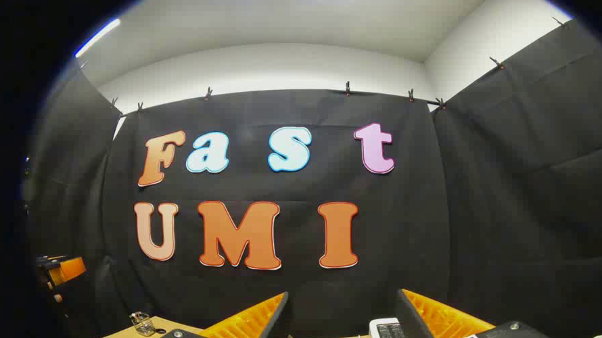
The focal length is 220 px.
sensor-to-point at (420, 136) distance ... 102.6cm.
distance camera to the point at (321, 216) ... 89.5cm.
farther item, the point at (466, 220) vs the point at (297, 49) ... The point at (297, 49).
